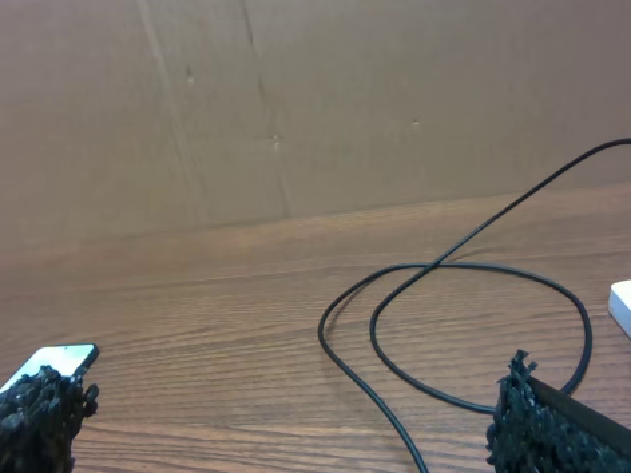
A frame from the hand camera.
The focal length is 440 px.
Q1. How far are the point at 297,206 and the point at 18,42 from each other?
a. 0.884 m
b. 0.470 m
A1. b. 0.470 m

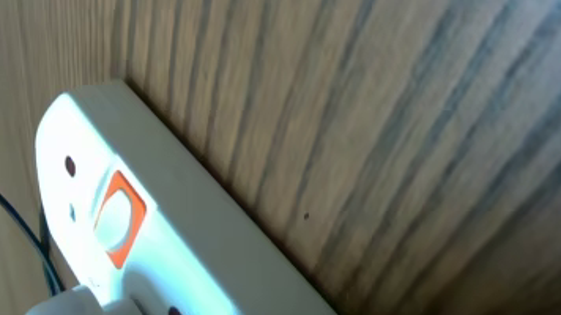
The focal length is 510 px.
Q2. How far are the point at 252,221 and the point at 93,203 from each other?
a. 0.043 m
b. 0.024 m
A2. a. 0.043 m

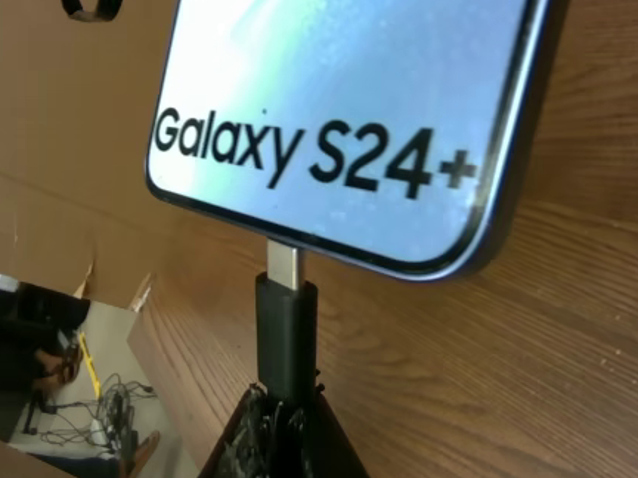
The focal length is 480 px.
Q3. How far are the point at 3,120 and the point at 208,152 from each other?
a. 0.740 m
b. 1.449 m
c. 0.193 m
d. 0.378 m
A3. a. 0.740 m

